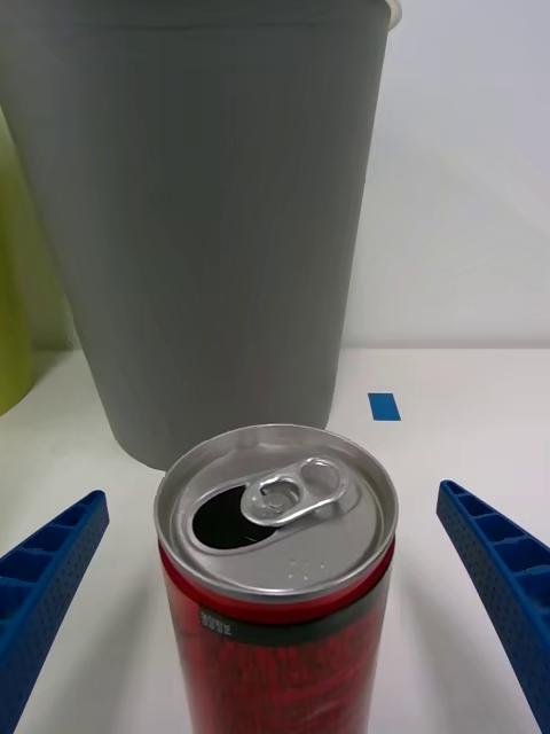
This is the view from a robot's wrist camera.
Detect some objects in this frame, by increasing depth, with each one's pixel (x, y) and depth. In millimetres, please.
red soda can: [276, 541]; 89 mm
gray trash bin: [196, 171]; 177 mm
blue tape piece: [384, 407]; 329 mm

